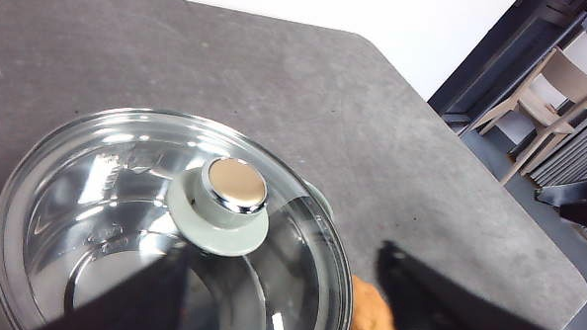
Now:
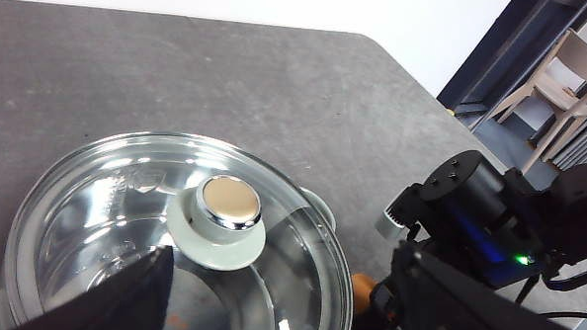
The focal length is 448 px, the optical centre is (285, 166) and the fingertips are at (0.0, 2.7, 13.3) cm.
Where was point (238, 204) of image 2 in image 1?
[245, 187]
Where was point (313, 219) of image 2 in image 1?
[313, 211]
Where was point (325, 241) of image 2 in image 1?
[324, 234]
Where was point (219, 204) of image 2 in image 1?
[225, 185]
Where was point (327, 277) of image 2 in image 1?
[325, 269]
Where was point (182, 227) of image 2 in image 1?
[183, 208]
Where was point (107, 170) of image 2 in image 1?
[105, 144]
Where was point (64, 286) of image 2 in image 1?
[49, 264]
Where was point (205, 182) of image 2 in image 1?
[211, 162]
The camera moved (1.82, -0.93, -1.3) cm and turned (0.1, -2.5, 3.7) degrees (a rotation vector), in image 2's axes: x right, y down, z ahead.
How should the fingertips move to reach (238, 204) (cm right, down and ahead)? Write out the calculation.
Same point in image 1: (245, 187)
Lens distortion: small
Without the rotation = (245, 187) rotated by (-0.1, 2.5, -3.7) degrees = (266, 190)
Parallax in x = 266 - 238 = 28 px
Pixels from centre = 266 - 285 = -19 px
Depth = (focal length * move right - pixels from centre * move ahead) / parallax = (448 * 1.82 - (-19) * (-1.3)) / 28 = (815.36 - 24.7) / 28 = 790.66 / 28 = 28.2 cm
Right of the camera = (x - centre x) * depth / focal length = (238 - 285) * 28.2 / 448 = -3.0 cm
Down from the camera = (y - centre y) * depth / focal length = (204 - 166) * 28.2 / 448 = 2.4 cm
From the fingertips = (right, down, depth) - fingertips = (-3.0, 2.4, 28.2) - (0.0, 2.7, 13.3) = (-3.0, -0.3, 14.9) cm
If I closed now, would that point be between the fingertips? no
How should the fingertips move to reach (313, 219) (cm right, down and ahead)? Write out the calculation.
Same point in image 1: (313, 211)
Lens distortion: small
Without the rotation = (313, 211) rotated by (-0.1, 2.5, -3.7) degrees = (336, 209)
Parallax in x = 336 - 313 = 23 px
Pixels from centre = 336 - 285 = 51 px
Depth = (focal length * move right - pixels from centre * move ahead) / parallax = (448 * 1.82 - 51 * (-1.3)) / 23 = (815.36 - (-66.3)) / 23 = 881.66 / 23 = 38.3 cm
Right of the camera = (x - centre x) * depth / focal length = (313 - 285) * 38.3 / 448 = 2.4 cm
Down from the camera = (y - centre y) * depth / focal length = (219 - 166) * 38.3 / 448 = 4.5 cm
From the fingertips = (right, down, depth) - fingertips = (2.4, 4.5, 38.3) - (0.0, 2.7, 13.3) = (2.4, 1.8, 25.0) cm
If I closed now, would that point be between the fingertips? no
